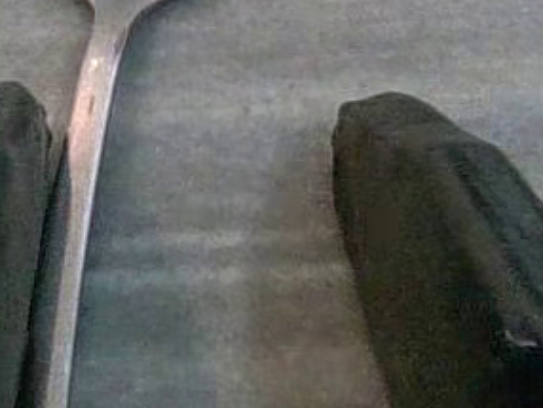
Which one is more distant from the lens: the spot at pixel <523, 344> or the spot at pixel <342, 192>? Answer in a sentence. Comparing how far the spot at pixel <523, 344> and the spot at pixel <342, 192> are from the camera, the farther is the spot at pixel <342, 192>.
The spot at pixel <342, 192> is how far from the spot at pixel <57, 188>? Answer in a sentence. The distance of the spot at pixel <57, 188> from the spot at pixel <342, 192> is about 1.4 inches.
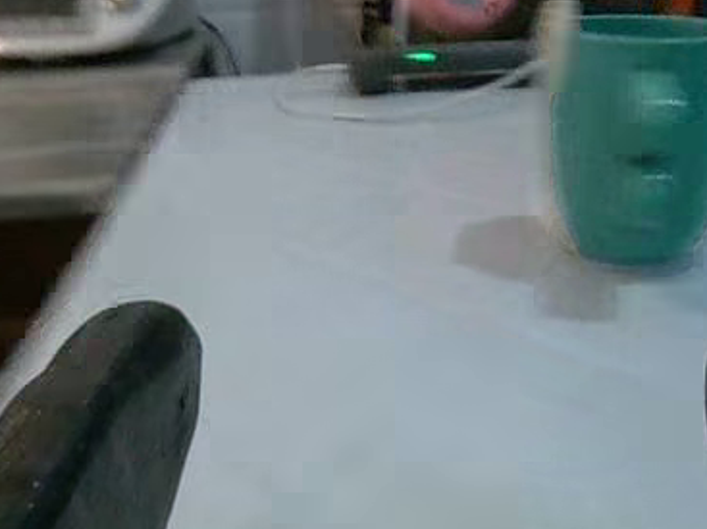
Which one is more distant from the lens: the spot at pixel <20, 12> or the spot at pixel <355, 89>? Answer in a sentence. Comparing how far the spot at pixel <20, 12> and the spot at pixel <355, 89> are from the camera, the farther is the spot at pixel <20, 12>.
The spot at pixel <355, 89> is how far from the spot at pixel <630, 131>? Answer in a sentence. The distance of the spot at pixel <630, 131> from the spot at pixel <355, 89> is about 17.8 inches.
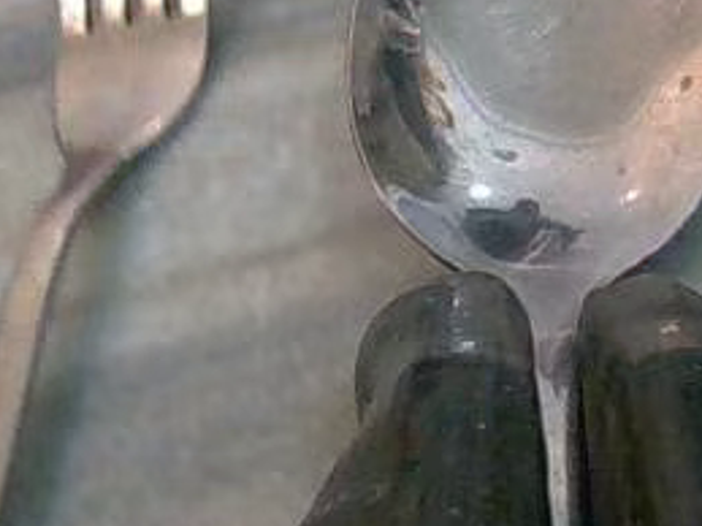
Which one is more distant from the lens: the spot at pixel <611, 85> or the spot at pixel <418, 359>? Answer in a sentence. Comparing how far the spot at pixel <611, 85> and the spot at pixel <418, 359> are from the camera, the farther is the spot at pixel <611, 85>.
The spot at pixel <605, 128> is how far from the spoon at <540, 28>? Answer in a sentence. The distance of the spoon at <540, 28> from the spot at pixel <605, 128> is about 0.5 inches.
